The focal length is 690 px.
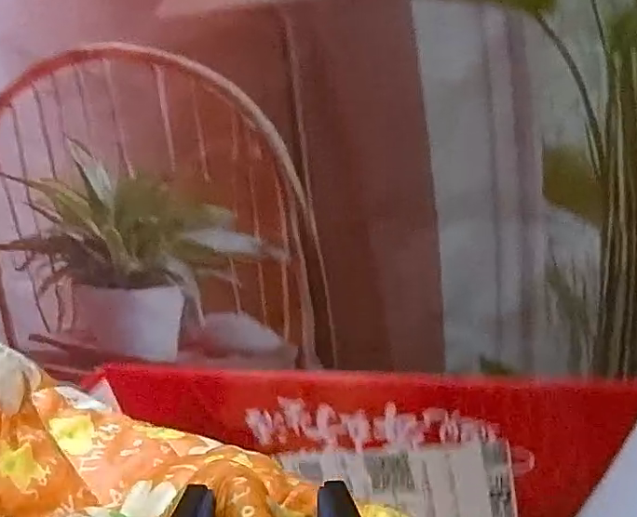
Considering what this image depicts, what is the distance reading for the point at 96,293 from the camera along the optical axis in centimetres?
75.1

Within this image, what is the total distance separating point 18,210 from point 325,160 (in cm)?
37.2

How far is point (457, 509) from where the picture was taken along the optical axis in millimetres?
352

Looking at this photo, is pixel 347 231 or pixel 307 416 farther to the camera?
pixel 347 231

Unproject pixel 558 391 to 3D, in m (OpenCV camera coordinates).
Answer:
(0.116, 0.062, 0.318)

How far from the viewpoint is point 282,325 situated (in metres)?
0.691

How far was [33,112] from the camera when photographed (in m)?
0.688

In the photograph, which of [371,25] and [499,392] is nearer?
[499,392]

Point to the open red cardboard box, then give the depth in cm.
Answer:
(577, 430), 32.0 cm

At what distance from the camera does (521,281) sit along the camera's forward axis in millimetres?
598

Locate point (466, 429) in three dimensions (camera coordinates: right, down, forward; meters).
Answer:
(0.075, 0.084, 0.338)

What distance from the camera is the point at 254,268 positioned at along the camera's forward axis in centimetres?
67.7

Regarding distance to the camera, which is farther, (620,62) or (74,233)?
(74,233)

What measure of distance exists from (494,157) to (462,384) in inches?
11.32

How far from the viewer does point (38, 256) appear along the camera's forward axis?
2.489 feet

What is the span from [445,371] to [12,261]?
0.511m

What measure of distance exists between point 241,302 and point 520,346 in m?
0.277

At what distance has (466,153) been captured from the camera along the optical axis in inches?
22.59
